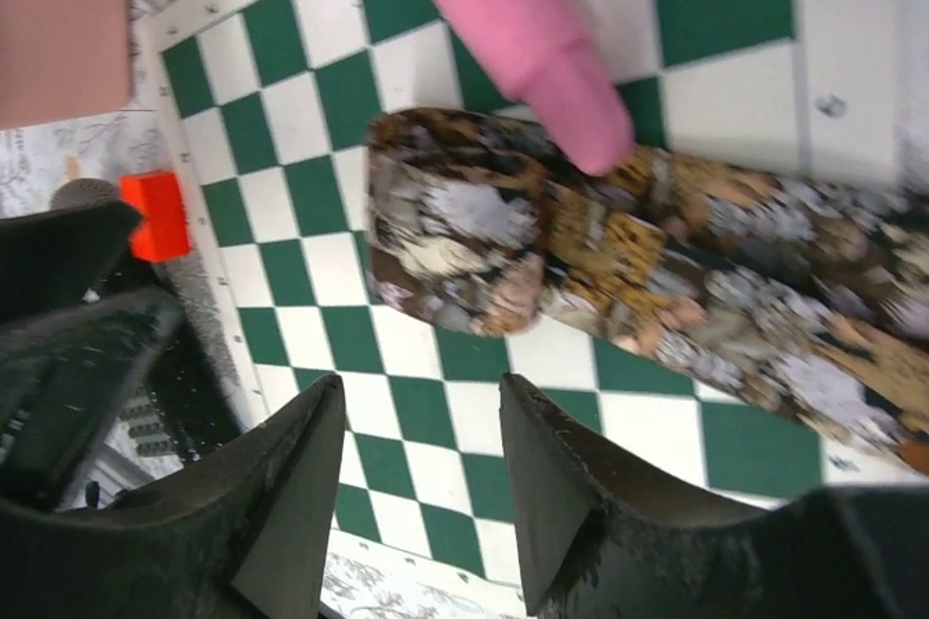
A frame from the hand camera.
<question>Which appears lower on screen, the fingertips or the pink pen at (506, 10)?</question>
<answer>The fingertips</answer>
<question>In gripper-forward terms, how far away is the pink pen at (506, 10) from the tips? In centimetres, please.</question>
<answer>10.0 centimetres</answer>
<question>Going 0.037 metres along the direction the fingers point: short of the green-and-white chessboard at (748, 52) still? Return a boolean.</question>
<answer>True</answer>
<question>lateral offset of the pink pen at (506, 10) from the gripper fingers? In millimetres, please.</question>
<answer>Right by 25 millimetres</answer>
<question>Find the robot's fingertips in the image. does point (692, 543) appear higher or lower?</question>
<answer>Lower</answer>
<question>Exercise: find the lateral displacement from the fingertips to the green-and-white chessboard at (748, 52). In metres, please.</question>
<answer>Right by 0.093 metres</answer>
